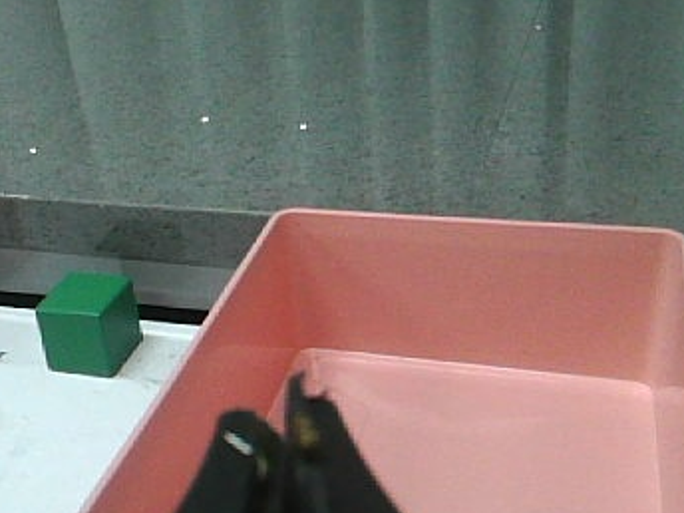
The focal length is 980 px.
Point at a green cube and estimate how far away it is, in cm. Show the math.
Position in the image: (90, 321)
Endpoints: (80, 273), (98, 375)
Size in pixels = √((98 - 80)² + (375 - 273)²) = 104 px
Actual size ≈ 7.1 cm
Depth = focal length · actual size / size in pixels = 980 · 7.1 / 104 = 66.9 cm
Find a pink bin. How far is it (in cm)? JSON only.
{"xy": [513, 366], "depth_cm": 60.6}
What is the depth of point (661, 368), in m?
0.550
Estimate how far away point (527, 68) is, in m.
0.849
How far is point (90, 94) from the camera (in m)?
0.881
